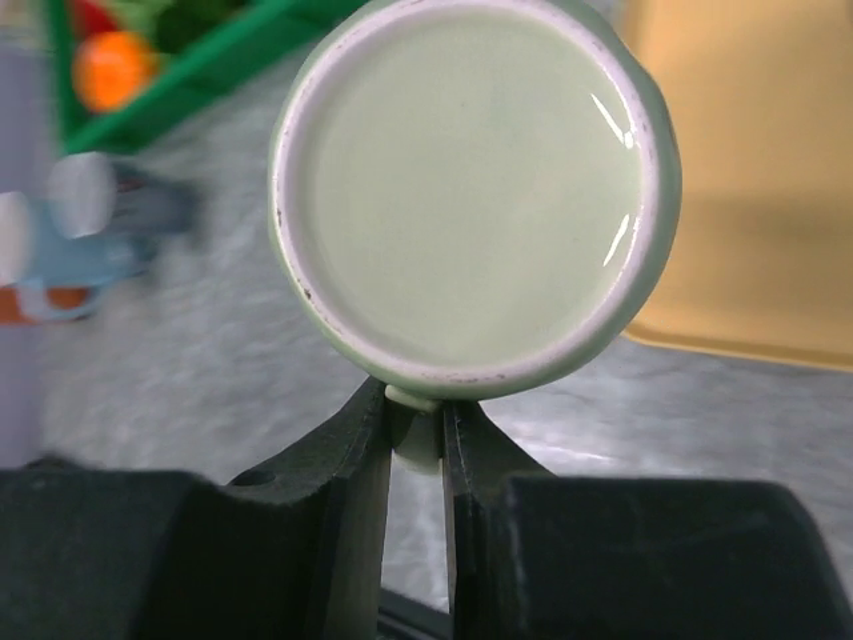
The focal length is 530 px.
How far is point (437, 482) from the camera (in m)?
0.360
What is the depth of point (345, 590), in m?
0.071
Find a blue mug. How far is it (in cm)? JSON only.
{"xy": [40, 260], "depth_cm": 45.0}
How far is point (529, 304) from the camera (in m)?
0.095
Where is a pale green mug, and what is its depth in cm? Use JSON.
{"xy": [475, 170], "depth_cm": 9.2}
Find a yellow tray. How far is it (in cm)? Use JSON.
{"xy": [753, 74], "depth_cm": 25.8}
